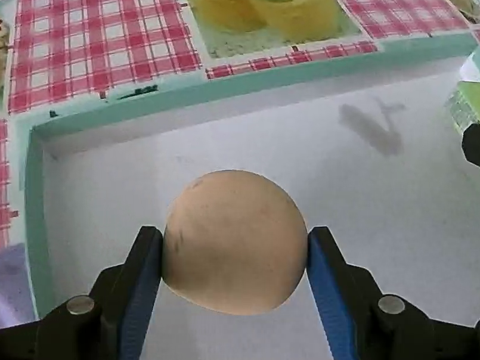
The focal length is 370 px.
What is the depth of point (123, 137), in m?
0.182
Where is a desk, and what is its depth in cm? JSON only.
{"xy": [108, 19], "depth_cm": 23.2}
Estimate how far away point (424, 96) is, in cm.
21.9
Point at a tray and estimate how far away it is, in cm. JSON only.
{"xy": [36, 186], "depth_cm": 14.8}
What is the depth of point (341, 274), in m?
0.090
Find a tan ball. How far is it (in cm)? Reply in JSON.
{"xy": [234, 241], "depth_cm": 10.9}
